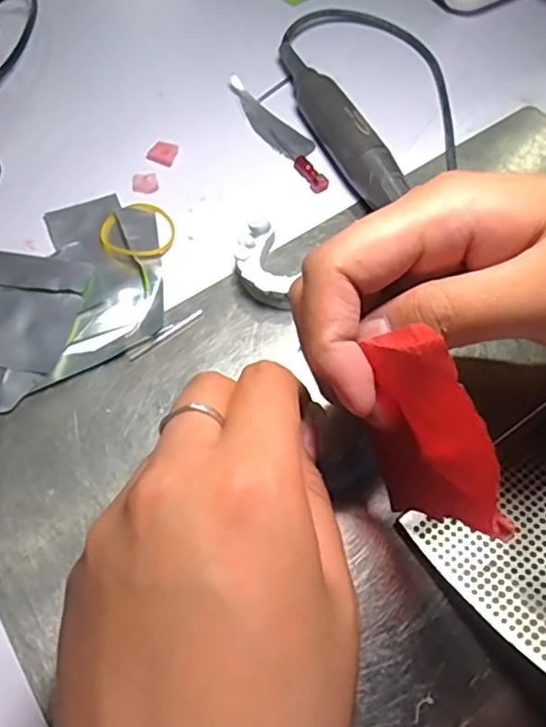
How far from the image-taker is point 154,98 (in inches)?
15.27

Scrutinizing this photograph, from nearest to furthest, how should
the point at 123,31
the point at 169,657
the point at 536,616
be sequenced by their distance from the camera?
1. the point at 169,657
2. the point at 536,616
3. the point at 123,31

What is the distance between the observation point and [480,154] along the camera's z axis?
357 mm

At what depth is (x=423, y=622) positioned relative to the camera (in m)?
0.24

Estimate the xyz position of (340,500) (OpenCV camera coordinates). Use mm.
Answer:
(29, 59, 259)

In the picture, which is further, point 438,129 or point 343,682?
point 438,129

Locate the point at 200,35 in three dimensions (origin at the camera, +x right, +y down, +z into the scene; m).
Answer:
(-0.052, -0.234, 0.419)

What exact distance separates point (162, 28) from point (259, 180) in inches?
6.65

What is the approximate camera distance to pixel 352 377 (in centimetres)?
19.1

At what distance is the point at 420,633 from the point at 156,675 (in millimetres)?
130

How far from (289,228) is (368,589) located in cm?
19.1

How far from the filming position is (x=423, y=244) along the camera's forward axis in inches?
7.36

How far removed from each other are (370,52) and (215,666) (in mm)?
402

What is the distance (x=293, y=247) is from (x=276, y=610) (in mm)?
218

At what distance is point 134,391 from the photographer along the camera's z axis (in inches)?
11.21

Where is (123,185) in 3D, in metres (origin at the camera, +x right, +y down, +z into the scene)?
(-0.088, -0.105, 0.348)

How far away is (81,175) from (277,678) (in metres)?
0.31

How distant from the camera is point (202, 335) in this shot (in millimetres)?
299

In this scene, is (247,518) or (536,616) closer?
(247,518)

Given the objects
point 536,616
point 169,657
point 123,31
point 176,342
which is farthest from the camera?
point 123,31

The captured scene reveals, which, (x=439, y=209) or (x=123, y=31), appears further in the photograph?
(x=123, y=31)

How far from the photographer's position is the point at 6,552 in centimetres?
25.1

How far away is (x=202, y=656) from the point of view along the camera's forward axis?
14.1 centimetres
